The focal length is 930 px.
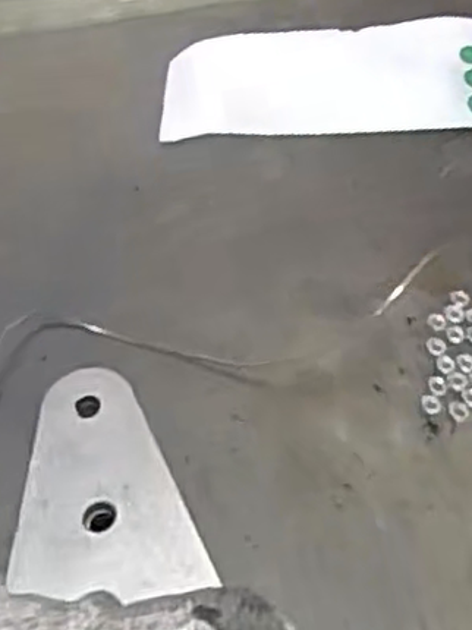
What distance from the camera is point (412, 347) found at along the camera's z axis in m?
0.34

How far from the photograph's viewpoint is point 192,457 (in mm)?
323

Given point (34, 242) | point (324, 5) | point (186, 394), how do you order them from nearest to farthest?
point (186, 394), point (34, 242), point (324, 5)

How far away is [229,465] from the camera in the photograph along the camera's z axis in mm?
322

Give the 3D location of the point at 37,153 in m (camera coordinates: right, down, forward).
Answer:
(-0.088, -0.072, 0.410)

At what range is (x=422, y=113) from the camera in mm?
403

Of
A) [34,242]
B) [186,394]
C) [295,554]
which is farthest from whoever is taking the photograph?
[34,242]

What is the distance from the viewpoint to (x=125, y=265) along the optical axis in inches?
14.35

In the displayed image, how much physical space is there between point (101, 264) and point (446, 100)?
169mm

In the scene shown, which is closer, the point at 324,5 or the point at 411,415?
the point at 411,415

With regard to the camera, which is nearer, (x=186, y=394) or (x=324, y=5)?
(x=186, y=394)

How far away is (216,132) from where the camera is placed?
0.41 meters

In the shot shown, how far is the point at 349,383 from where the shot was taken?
33.6 centimetres

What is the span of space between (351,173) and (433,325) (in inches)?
3.15

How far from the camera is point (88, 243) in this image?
374mm

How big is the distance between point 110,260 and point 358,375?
106mm

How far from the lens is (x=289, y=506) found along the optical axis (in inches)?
12.30

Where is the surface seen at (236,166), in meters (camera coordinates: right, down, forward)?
(0.000, -0.064, 0.397)

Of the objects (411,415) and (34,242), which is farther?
(34,242)

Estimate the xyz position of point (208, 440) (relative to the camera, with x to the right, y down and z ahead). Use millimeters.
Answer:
(-9, 41, 326)

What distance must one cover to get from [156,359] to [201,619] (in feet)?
0.45

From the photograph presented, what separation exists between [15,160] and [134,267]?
87 millimetres
